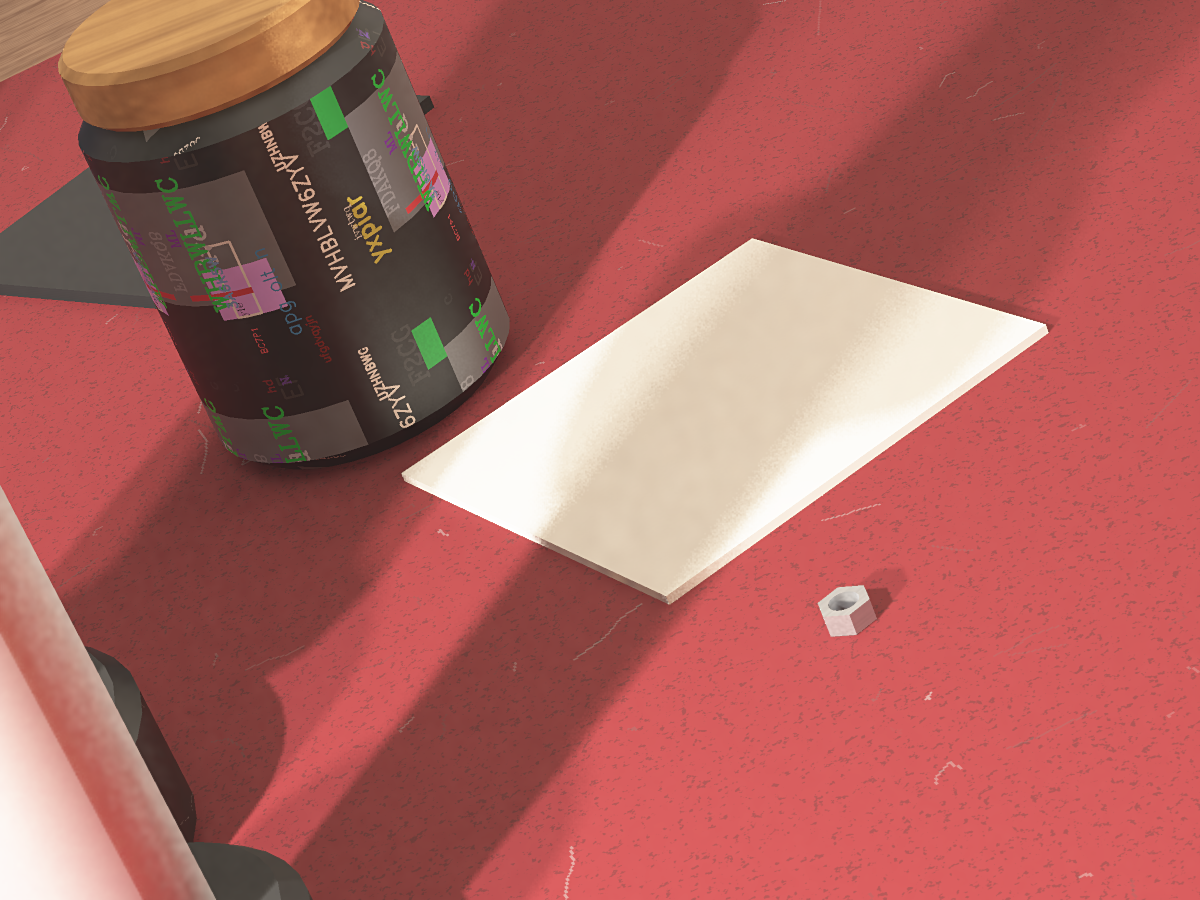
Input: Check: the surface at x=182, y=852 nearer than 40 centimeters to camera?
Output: No
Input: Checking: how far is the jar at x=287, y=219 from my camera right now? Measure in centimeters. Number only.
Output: 72.8
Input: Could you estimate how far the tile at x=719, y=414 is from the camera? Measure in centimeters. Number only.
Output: 71.6
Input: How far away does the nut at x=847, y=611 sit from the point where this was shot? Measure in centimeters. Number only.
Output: 62.4
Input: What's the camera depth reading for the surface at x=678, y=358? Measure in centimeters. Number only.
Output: 74.6
